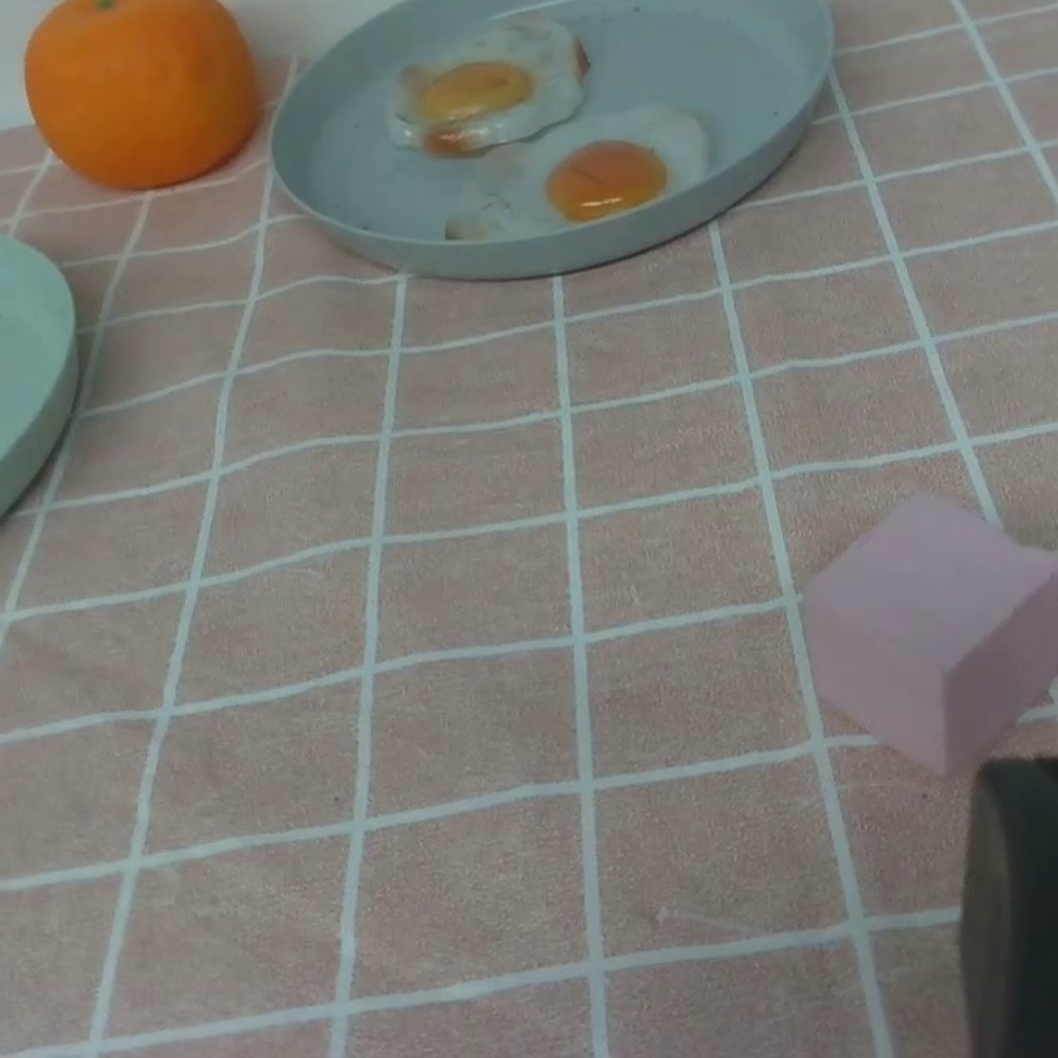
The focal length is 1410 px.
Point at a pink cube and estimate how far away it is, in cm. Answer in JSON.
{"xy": [937, 630], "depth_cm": 24.9}
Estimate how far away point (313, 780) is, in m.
0.30
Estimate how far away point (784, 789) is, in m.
0.28
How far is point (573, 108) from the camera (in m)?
0.47
